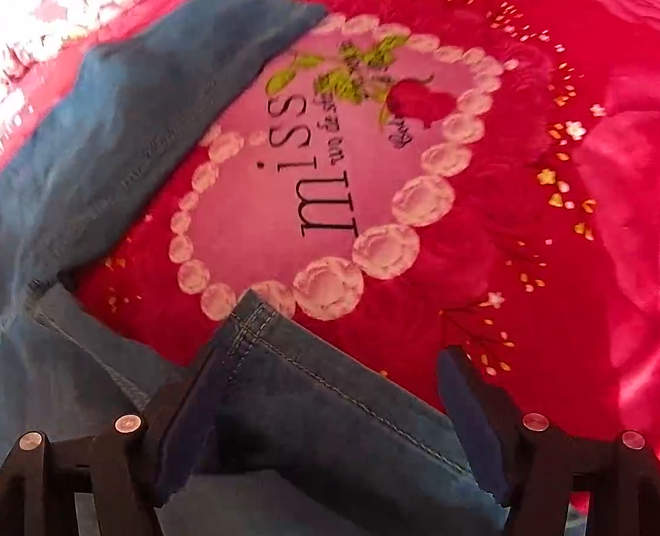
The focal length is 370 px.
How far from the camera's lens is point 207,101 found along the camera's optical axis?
0.229 meters

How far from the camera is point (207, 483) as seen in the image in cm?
13.4

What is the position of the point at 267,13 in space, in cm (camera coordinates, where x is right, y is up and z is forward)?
(-5.2, 20.8, 24.6)

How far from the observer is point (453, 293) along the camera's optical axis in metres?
0.155

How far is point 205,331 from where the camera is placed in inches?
7.10

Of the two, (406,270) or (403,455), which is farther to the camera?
(406,270)

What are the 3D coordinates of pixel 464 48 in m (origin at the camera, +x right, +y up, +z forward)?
(0.089, 0.143, 0.198)

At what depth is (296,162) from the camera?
0.199 m

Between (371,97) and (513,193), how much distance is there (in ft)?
0.327

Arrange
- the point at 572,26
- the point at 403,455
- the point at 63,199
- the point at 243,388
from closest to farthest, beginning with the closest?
the point at 403,455, the point at 243,388, the point at 572,26, the point at 63,199

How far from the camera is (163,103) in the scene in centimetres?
23.1

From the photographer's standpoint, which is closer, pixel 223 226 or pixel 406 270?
pixel 406 270

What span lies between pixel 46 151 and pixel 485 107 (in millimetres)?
389

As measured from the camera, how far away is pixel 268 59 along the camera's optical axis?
236 mm

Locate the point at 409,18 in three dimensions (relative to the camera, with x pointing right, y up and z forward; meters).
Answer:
(0.059, 0.182, 0.219)

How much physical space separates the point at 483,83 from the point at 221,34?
0.207m

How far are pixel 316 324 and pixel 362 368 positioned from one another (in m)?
0.037

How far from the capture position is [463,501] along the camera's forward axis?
0.117 m

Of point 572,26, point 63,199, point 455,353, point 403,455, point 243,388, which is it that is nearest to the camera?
point 455,353

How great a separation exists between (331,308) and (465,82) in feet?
0.501

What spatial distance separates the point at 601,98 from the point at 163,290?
29.1cm

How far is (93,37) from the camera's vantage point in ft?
1.199
